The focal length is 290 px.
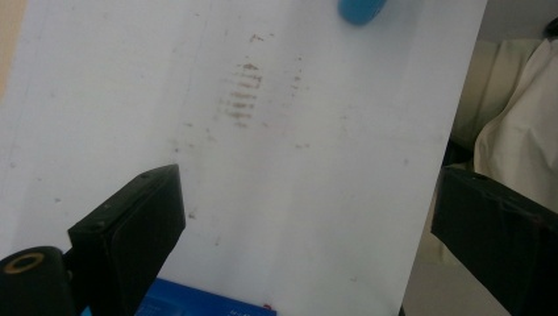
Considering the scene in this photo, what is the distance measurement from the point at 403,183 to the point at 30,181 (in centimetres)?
42.5

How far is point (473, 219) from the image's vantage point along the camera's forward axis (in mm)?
76

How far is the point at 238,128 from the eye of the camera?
0.32 m

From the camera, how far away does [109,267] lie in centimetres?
5.8

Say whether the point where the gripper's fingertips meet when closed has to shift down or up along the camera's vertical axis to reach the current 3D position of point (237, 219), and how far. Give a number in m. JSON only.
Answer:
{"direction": "down", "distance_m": 0.061}

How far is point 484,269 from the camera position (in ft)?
0.24

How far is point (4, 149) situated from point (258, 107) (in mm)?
296

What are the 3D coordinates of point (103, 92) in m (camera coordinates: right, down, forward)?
(-0.201, -0.075, 0.324)

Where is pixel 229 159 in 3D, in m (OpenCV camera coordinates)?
(-0.056, 0.002, 0.322)

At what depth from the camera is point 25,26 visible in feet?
1.06

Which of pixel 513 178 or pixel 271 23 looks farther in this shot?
pixel 513 178

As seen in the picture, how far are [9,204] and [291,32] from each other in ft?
1.24

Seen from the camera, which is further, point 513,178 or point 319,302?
point 513,178

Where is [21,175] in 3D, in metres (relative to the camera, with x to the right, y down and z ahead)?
(-0.296, 0.020, 0.325)

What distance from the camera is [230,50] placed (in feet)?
1.05

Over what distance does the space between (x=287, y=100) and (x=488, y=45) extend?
36.2 centimetres

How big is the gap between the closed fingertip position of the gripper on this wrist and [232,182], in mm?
219

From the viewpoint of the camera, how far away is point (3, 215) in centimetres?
32.6

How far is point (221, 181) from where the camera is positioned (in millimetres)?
323

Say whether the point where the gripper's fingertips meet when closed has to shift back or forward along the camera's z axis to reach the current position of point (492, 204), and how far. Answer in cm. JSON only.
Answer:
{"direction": "back", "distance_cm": 4.4}

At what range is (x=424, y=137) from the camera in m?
0.32

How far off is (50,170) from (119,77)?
0.13 meters

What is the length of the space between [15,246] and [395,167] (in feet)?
1.46

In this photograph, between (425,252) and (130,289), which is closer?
(130,289)

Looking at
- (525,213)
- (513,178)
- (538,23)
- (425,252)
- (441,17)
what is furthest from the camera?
(538,23)

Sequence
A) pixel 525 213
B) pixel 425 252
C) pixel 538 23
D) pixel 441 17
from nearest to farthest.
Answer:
pixel 525 213
pixel 441 17
pixel 425 252
pixel 538 23

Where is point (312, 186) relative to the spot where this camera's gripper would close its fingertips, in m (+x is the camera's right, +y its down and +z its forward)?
(0.028, 0.024, 0.208)
